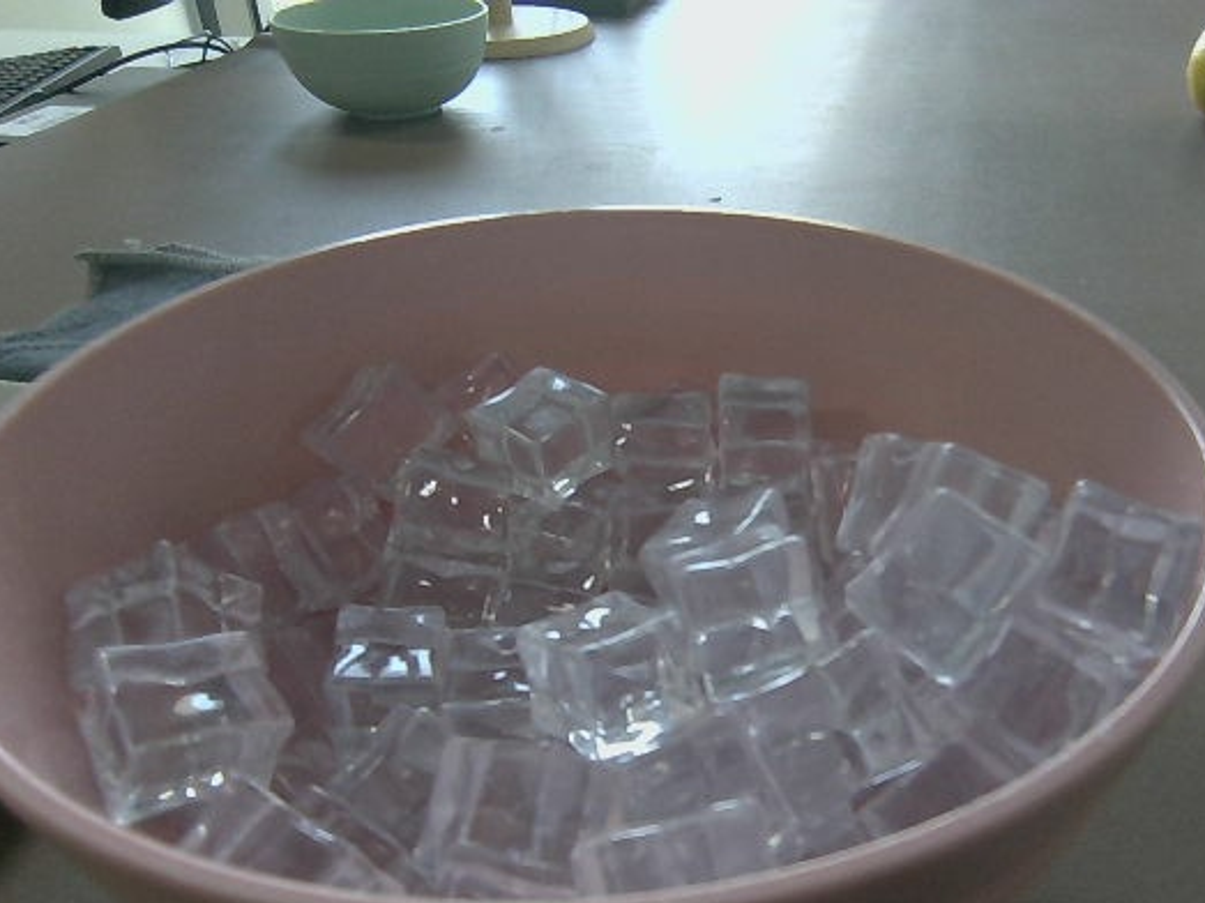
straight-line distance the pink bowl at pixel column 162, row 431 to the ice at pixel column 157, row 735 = 7.1 cm
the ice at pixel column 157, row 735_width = 3.1 cm
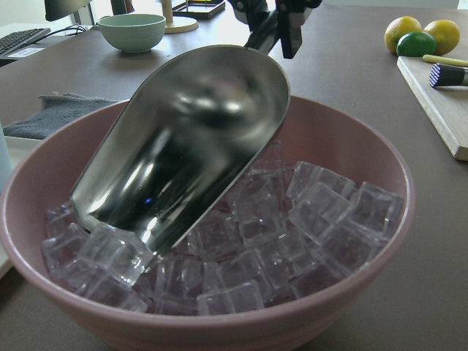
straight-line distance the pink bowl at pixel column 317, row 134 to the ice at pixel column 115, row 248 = 15.6 cm
